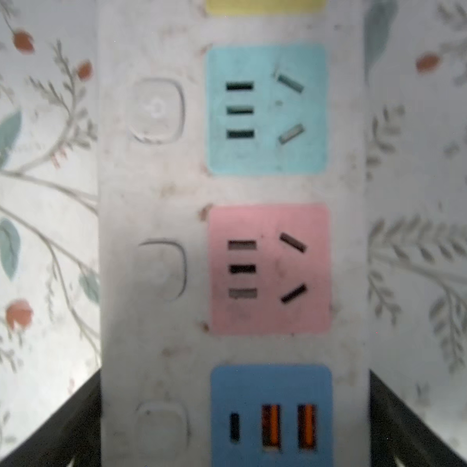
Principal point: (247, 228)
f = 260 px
<question>Give the pale blue square socket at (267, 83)'s coordinates in the camera frame, in centimeters, with axes x right, y down, z forward.</question>
<answer>(0.8, -3.7, 7.2)</answer>
<question>Output the position of the power strip relative to the camera: x, y, z in centimeters, axes x right, y down, z forward.</question>
<answer>(-0.1, 0.6, 7.1)</answer>
